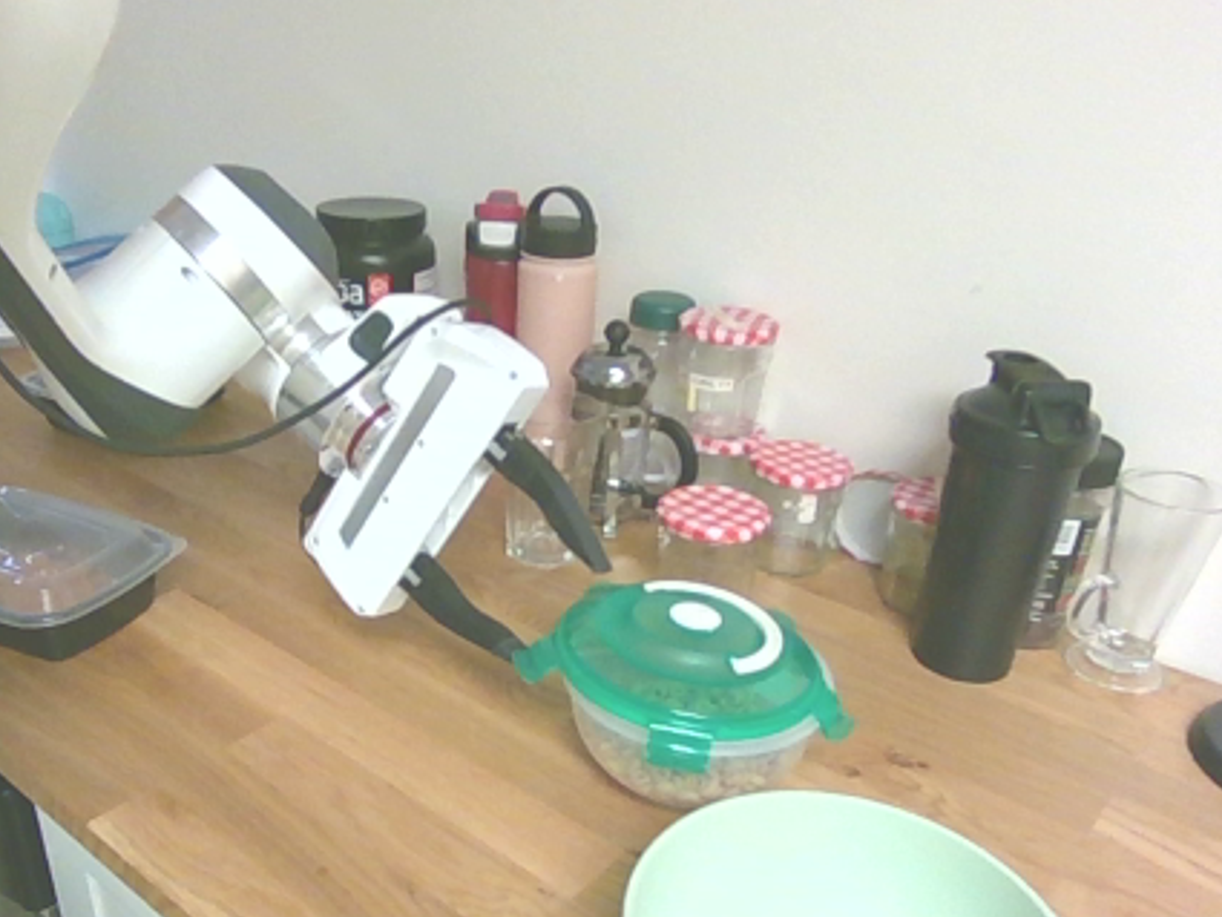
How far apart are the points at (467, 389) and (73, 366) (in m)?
0.21
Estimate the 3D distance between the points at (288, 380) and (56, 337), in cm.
15.5
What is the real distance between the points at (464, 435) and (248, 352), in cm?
13.4
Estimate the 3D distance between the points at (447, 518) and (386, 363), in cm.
10.4
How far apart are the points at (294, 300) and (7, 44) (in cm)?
23.6
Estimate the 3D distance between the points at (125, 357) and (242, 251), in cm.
8.7
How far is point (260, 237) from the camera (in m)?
0.62
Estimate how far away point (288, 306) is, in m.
0.65
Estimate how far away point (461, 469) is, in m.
0.67
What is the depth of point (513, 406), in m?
0.65
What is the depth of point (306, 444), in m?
0.70
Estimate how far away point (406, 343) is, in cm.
65.7
